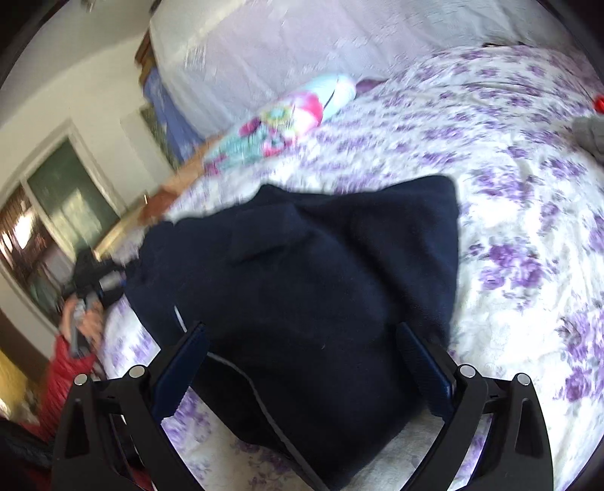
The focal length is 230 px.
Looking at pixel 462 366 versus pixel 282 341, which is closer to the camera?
pixel 462 366

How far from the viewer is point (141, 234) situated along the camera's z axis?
2.231 ft

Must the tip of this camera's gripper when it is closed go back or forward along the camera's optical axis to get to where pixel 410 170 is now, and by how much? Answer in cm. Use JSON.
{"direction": "forward", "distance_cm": 8.6}

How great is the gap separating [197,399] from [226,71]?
3.692 ft

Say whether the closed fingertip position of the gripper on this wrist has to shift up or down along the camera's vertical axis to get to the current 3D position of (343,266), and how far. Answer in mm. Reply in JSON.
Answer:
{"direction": "up", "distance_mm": 31}

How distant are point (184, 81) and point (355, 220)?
125.9 cm

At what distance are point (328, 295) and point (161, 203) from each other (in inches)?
31.78

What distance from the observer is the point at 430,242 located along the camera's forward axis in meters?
0.11

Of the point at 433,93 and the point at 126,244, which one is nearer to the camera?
the point at 433,93

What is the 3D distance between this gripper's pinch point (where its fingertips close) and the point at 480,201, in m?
0.16

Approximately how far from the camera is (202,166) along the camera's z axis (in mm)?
759

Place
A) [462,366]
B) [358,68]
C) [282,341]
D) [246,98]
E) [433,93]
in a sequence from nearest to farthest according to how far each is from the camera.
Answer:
1. [462,366]
2. [282,341]
3. [433,93]
4. [358,68]
5. [246,98]

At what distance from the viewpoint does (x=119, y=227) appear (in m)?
1.21

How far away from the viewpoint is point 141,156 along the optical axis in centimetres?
133.1

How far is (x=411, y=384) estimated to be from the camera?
0.08 metres

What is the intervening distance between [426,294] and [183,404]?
0.18m

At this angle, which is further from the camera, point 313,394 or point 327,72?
point 327,72

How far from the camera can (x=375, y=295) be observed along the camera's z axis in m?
0.12

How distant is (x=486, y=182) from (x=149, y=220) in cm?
96.8

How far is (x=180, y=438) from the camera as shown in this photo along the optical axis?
4.17 inches

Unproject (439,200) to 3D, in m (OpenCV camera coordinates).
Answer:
(0.085, -0.035, 0.124)

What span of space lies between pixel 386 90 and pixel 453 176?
55.0 cm

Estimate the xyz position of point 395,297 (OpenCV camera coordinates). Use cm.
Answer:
(4.7, 2.1, 11.2)

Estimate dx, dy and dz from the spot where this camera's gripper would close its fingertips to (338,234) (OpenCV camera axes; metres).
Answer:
(0.022, -0.051, 0.022)

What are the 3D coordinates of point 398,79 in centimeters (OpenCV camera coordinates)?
(27.8, -51.8, 48.7)

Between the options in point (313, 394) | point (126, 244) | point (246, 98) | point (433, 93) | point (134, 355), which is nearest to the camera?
point (313, 394)

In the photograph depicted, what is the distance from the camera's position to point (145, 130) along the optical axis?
1.30m
